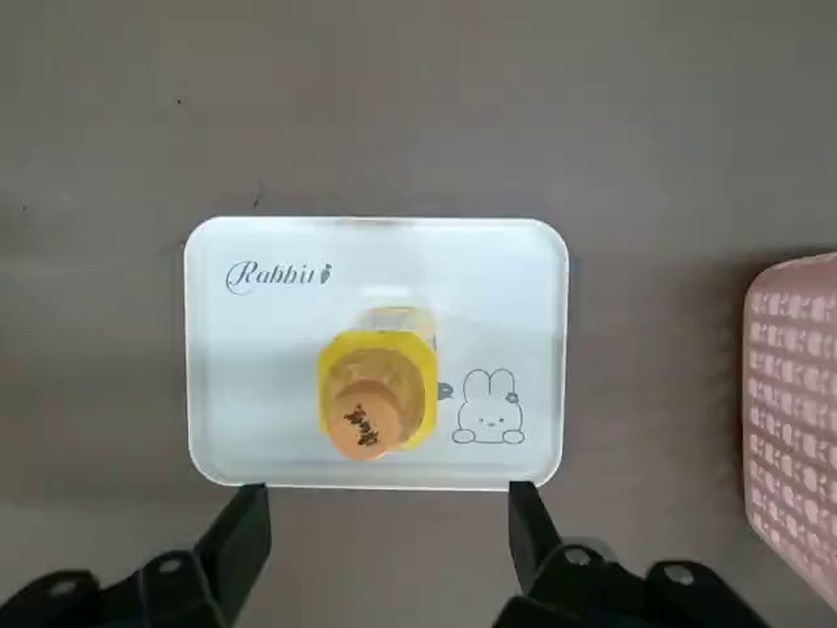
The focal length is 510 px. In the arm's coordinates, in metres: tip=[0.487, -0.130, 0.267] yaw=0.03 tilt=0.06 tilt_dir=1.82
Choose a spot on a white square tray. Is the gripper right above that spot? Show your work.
White square tray: pixel (277, 287)
Where the gripper would land: (400, 446)
Gap right in the image ≈ -0.110 m
Gap up in the image ≈ 0.064 m
Image right, in the arm's axes = (cos(yaw), sin(yaw)) = (cos(0.03), sin(0.03)) = (1.000, 0.030)
Image up, in the arm's axes = (-sin(yaw), cos(yaw)) = (-0.030, 1.000)
Move = gap right · image right + gap up · image up = -0.110 · (1.000, 0.030) + 0.064 · (-0.030, 1.000) = (-0.112, 0.061) m
New position = tip + move = (0.487, -0.130) + (-0.112, 0.061) = (0.375, -0.069) m
Length of the move = √((-0.112)² + 0.061²) = 0.128 m
Lined up (within 0.02 m)? 0.128 ≥ 0.02, so no
